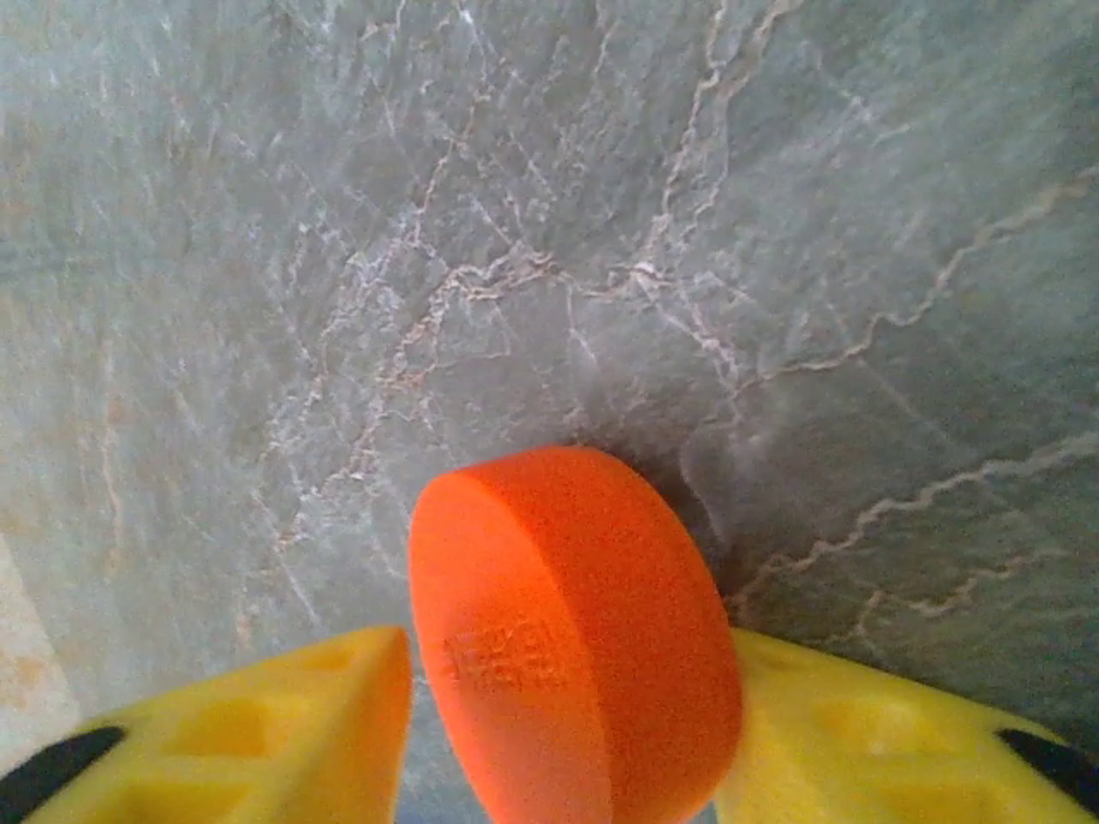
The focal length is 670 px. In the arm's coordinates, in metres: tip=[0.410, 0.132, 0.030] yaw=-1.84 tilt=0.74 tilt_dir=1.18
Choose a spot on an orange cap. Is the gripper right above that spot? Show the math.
Orange cap: pixel (574, 630)
Where the gripper would land: (559, 658)
Error right in the picture: about 0.013 m
Error up in the picture: about 0.019 m
Picture right, in the arm's axes = (cos(yaw), sin(yaw)) = (cos(-1.84), sin(-1.84)) = (-0.266, -0.964)
Picture up, in the arm's axes = (-sin(yaw), cos(yaw)) = (0.964, -0.266)
Move = error right * picture right + error up * picture up = 0.013 * (-0.266, -0.964) + 0.019 * (0.964, -0.266) = (0.015, -0.018) m
New position = tip + move = (0.410, 0.132) + (0.015, -0.018) = (0.425, 0.114) m
Distance to move = sqrt(0.015^2 + (-0.018)^2) = 0.023 m
Lined up (within 0.02 m)? 0.023 >= 0.02, so no
